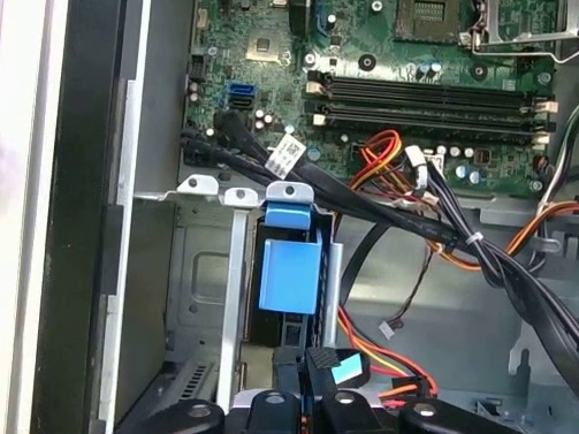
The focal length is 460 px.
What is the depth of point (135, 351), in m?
0.246
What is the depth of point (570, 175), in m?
0.309
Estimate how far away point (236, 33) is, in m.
0.312
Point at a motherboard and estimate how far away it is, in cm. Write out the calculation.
Location: (337, 20)
Edge pixels: (192, 29), (545, 55)
Apparent span = sqrt((545 - 192)^2 + (55 - 29)^2) = 354 px
Actual span ≈ 23.2 cm
Depth = focal length * actual span / apparent span = 460 * 23.2 / 354 = 30.1 cm
